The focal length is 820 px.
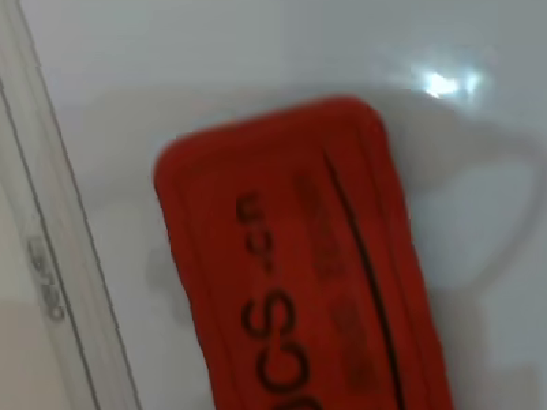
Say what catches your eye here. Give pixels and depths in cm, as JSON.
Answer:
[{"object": "eraser", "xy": [311, 338], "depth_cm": 19.5}]

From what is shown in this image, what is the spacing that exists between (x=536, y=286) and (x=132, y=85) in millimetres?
116

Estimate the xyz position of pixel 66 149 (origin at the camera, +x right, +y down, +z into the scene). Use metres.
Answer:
(-0.052, -0.014, 0.213)

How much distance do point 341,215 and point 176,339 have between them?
0.058m

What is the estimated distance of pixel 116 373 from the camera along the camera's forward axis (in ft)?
0.715

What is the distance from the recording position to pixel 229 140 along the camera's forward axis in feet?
0.630

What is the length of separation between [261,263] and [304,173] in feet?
0.078

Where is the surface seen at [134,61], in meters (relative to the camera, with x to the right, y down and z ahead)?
(-0.034, -0.035, 0.210)

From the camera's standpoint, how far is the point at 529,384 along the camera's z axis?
0.700 ft

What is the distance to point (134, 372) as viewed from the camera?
0.218 meters

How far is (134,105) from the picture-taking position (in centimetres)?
21.1

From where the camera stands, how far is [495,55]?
0.206m

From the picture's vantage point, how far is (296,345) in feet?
0.640

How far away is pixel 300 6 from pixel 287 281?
0.225 ft

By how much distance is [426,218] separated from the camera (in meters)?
0.210
